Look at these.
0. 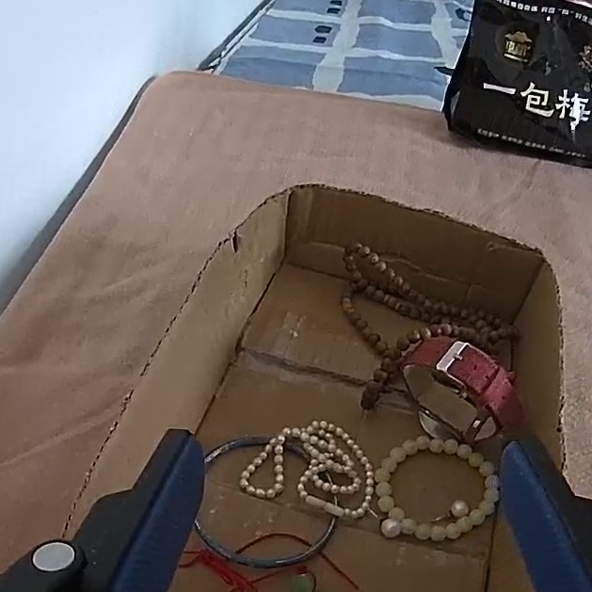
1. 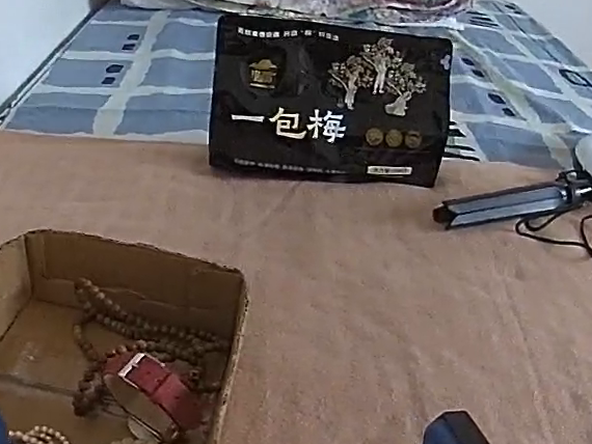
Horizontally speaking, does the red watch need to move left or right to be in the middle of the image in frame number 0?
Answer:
Left.
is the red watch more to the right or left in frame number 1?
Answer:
Left.
